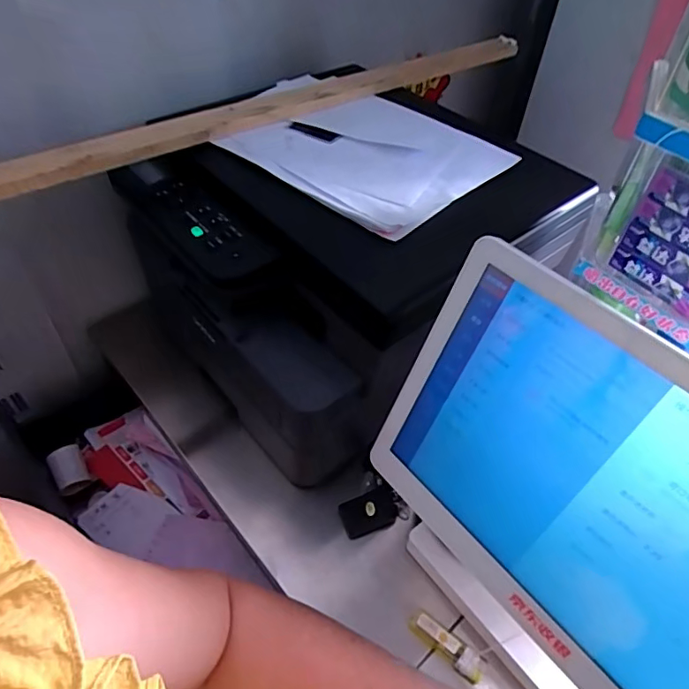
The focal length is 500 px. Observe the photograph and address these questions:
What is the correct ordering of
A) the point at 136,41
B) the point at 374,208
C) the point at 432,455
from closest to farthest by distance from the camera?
the point at 432,455, the point at 374,208, the point at 136,41

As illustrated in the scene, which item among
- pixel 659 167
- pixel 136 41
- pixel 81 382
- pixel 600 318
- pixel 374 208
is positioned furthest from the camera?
pixel 81 382

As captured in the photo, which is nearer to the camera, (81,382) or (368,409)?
(368,409)

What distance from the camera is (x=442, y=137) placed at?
0.518 metres

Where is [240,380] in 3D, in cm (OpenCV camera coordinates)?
(-10.6, 3.7, 51.6)

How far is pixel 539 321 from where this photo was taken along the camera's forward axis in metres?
0.324

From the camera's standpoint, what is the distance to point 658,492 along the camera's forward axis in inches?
11.49

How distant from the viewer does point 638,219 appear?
1.205 feet

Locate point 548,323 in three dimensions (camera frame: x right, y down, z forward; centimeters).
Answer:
(13.0, -1.3, 32.1)

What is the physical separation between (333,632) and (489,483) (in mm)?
152

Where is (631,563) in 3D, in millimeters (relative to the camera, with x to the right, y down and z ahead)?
(177, 135, 311)

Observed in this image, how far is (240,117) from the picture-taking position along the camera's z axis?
1.624 ft

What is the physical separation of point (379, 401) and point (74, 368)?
484mm

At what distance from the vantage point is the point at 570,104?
0.785m

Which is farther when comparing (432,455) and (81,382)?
(81,382)

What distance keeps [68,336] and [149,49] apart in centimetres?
39.0

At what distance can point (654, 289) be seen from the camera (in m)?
0.378

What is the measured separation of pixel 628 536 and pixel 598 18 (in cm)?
72.1

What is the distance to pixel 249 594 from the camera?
1.103 feet

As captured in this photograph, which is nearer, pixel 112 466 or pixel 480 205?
pixel 480 205

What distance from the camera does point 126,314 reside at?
69.1 centimetres

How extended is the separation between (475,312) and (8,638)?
0.302 m

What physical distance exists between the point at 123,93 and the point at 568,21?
674 millimetres
